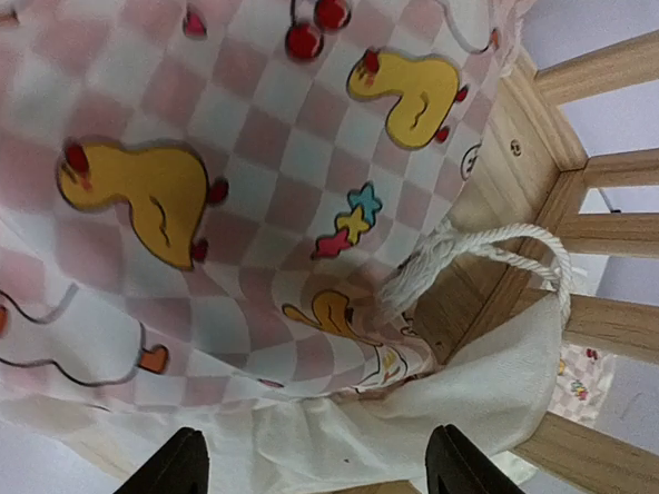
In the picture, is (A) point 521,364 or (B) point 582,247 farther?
(B) point 582,247

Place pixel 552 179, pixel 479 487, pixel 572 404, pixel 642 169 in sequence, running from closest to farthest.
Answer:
pixel 479 487 → pixel 642 169 → pixel 552 179 → pixel 572 404

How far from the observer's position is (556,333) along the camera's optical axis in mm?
176

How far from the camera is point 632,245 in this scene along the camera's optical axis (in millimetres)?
195

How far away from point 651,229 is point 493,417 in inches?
6.31

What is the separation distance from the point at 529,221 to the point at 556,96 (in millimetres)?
108

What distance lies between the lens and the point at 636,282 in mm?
472

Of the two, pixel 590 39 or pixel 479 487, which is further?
pixel 590 39

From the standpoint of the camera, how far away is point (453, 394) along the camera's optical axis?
0.575 ft

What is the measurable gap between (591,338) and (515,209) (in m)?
0.129

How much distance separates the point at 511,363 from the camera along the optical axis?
0.567 feet

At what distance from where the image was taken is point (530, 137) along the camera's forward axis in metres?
0.287

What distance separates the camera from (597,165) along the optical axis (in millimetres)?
267

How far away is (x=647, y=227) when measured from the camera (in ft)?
0.628

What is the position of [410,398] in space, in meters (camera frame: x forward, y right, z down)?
(0.178, 0.040, 0.075)

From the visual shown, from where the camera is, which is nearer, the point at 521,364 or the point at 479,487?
the point at 479,487

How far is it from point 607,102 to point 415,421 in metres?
0.461

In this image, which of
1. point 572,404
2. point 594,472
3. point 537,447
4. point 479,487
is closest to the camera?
point 479,487

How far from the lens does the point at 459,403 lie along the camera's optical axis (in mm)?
174

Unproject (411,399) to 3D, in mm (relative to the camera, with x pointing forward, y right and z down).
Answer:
(178, 41, 76)

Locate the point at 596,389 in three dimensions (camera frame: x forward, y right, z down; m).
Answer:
(0.384, 0.342, 0.180)

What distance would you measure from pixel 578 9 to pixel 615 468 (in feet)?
1.402

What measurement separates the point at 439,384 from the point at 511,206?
0.166 metres
